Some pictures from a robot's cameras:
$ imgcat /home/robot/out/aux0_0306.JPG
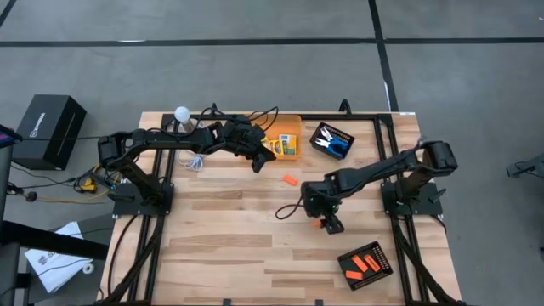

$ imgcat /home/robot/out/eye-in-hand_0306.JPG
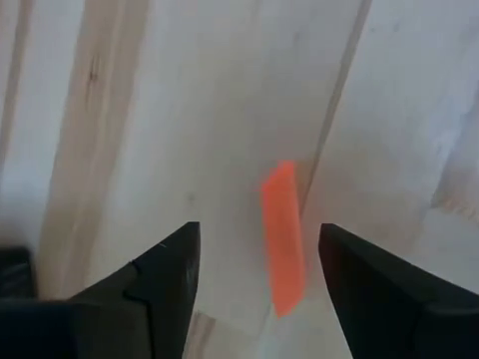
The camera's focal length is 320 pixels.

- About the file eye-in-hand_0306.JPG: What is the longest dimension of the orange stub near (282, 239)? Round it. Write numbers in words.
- Six centimetres
